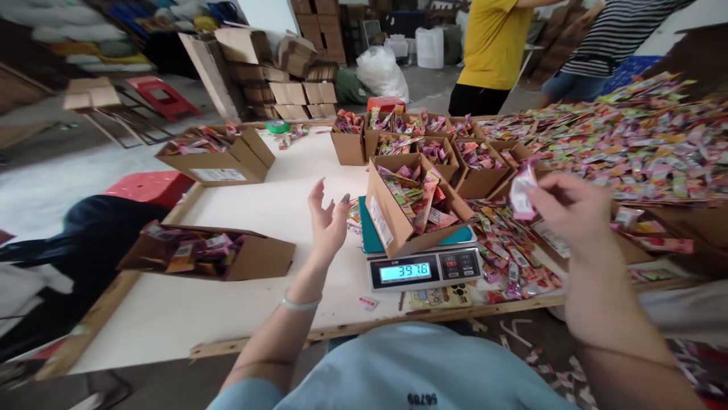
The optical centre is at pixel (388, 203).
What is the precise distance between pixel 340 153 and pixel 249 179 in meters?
0.354

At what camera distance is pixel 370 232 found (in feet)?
1.374

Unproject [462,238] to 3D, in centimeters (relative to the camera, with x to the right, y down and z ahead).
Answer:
(17.6, 11.1, 43.0)

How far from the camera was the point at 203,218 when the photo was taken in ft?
1.905

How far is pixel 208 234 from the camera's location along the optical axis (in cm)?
38.9

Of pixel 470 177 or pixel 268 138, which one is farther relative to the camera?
pixel 268 138

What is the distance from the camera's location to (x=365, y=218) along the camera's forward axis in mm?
445

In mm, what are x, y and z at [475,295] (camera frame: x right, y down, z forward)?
(213, 298, 441)

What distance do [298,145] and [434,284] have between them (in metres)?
0.945

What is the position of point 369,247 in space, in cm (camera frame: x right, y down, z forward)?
(-4.3, 13.0, 40.5)

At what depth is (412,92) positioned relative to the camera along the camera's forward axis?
2798 millimetres

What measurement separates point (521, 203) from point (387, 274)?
333mm

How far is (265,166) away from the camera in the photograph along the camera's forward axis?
2.393ft

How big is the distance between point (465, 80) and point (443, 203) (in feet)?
3.501

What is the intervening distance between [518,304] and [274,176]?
36.48 inches

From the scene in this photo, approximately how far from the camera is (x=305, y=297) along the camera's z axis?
261mm

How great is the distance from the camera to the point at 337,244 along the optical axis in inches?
10.35

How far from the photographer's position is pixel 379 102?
5.355 feet

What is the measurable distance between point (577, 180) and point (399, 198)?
0.219m
